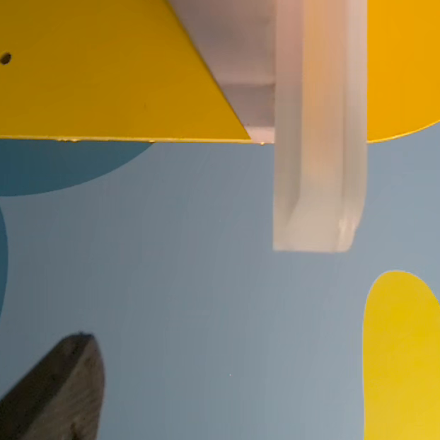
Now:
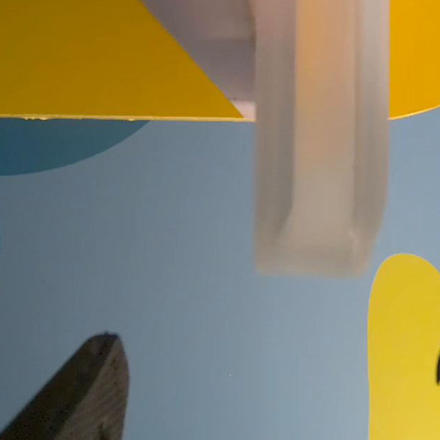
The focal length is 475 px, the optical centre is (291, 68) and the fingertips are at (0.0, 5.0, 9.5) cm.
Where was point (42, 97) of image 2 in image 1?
[76, 121]
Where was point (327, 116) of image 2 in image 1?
[324, 122]
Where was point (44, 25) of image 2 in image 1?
[78, 57]
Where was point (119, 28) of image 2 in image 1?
[151, 60]
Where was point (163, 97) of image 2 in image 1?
[183, 121]
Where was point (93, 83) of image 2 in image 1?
[119, 107]
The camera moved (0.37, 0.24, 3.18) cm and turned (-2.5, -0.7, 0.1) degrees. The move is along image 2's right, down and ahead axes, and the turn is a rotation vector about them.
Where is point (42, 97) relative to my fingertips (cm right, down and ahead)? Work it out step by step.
In image 1: (76, 121)
Lens distortion: small
With the camera's turn undone = (76, 121) rotated by (2.5, 0.7, -0.1) degrees = (84, 100)
Parallax in x = 84 - 42 = 42 px
Pixels from centre = 84 - 291 = -207 px
Depth = (focal length · move right - pixels from centre · move ahead) / parallax = (475 · 0.37 - (-207) · 3.18) / 42 = (175.75 - (-658.26)) / 42 = 834.01 / 42 = 19.9 cm
Right of the camera = (x - centre x) · depth / focal length = (42 - 291) · 19.9 / 475 = -10.4 cm
Down from the camera = (y - centre y) · depth / focal length = (97 - 68) · 19.9 / 475 = 1.2 cm
Offset = (right, down, depth) - fingertips = (-10.4, 1.2, 19.9) - (0.0, 5.0, 9.5) = (-10.4, -3.8, 10.4) cm
If I closed now, would that point be between the fingertips? no
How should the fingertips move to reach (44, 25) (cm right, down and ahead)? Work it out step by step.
In image 1: (78, 57)
Lens distortion: small
With the camera's turn undone = (78, 57) rotated by (2.5, 0.7, -0.1) degrees = (84, 37)
Parallax in x = 84 - 44 = 40 px
Pixels from centre = 84 - 291 = -207 px
Depth = (focal length · move right - pixels from centre · move ahead) / parallax = (475 · 0.37 - (-207) · 3.18) / 40 = (175.75 - (-658.26)) / 40 = 834.01 / 40 = 20.9 cm
Right of the camera = (x - centre x) · depth / focal length = (44 - 291) · 20.9 / 475 = -10.9 cm
Down from the camera = (y - centre y) · depth / focal length = (25 - 68) · 20.9 / 475 = -1.9 cm
Offset = (right, down, depth) - fingertips = (-10.9, -1.9, 20.9) - (0.0, 5.0, 9.5) = (-10.9, -6.9, 11.4) cm
If I closed now, would that point be between the fingertips? no
